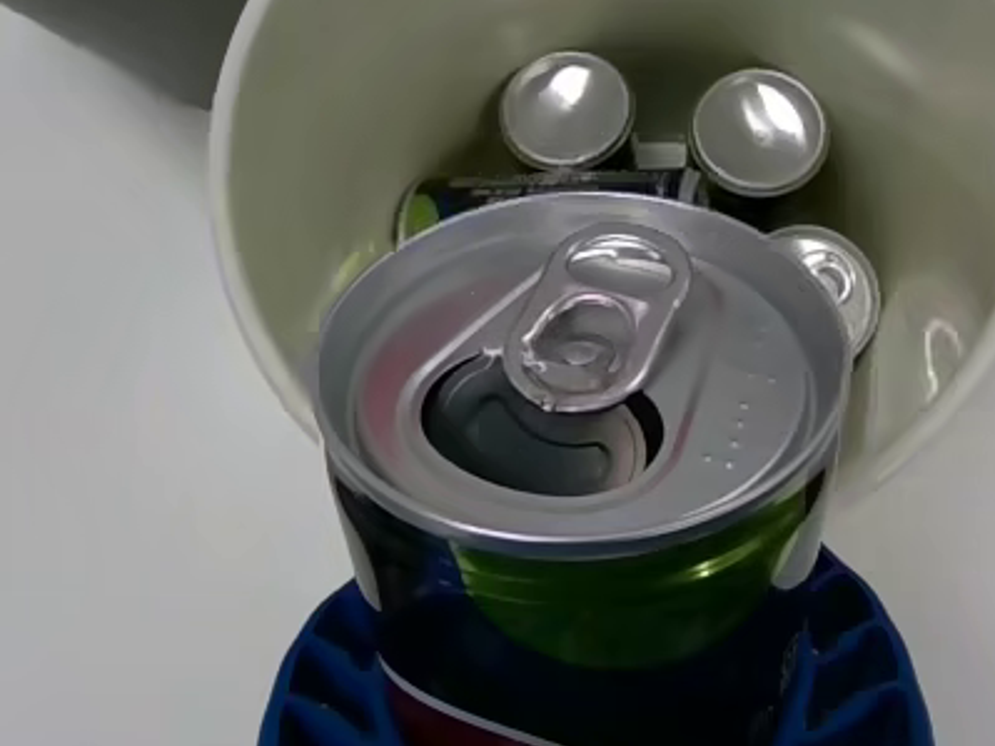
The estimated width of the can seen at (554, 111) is 0.050 meters.
